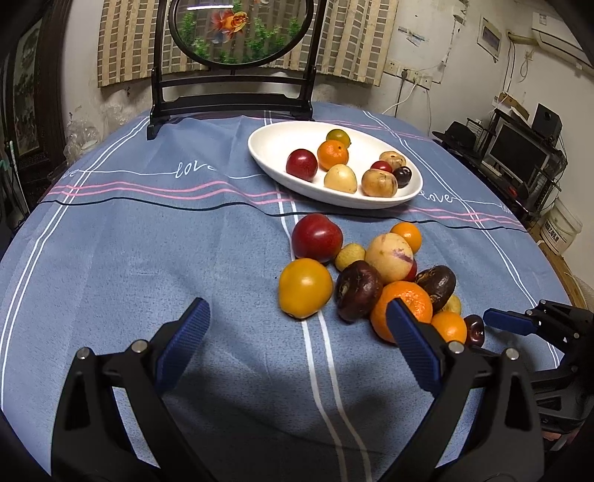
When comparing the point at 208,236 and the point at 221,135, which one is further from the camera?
the point at 221,135

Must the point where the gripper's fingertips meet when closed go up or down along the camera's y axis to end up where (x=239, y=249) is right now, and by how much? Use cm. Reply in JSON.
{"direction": "up", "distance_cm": 2.2}

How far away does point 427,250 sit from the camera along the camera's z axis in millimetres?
225

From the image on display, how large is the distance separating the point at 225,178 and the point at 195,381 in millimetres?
216

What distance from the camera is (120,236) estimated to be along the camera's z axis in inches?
6.74

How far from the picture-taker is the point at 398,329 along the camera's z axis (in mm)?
95

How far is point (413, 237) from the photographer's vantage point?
0.201m

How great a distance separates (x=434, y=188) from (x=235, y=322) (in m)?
0.368

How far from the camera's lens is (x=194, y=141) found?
335 mm

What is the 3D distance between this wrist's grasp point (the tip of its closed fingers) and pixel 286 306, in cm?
1.7

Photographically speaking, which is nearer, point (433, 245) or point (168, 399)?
point (168, 399)

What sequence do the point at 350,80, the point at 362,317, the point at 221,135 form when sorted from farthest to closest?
the point at 350,80, the point at 221,135, the point at 362,317

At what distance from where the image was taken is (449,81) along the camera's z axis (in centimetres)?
94.2

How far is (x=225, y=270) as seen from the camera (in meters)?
0.175

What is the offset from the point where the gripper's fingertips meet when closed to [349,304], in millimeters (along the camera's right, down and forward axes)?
(35, 12, 13)

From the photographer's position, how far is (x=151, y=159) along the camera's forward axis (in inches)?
11.29

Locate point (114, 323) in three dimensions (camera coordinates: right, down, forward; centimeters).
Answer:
(-13.3, 6.5, 11.7)

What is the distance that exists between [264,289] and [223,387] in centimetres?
8.1

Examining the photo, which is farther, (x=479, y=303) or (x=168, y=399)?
(x=479, y=303)

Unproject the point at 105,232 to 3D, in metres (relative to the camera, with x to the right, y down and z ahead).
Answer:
(-0.194, -0.003, 0.170)

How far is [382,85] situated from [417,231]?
1180 mm

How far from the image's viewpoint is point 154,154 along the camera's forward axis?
0.299 m

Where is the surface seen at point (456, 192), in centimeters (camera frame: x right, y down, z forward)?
(29.5, -7.8, 34.2)

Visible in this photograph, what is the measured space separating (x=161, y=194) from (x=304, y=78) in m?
0.416

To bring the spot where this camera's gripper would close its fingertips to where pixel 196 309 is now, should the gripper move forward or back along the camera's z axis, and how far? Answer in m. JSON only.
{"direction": "back", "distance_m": 0.033}

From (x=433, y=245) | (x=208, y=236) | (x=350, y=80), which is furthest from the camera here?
(x=350, y=80)

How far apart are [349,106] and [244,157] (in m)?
1.030
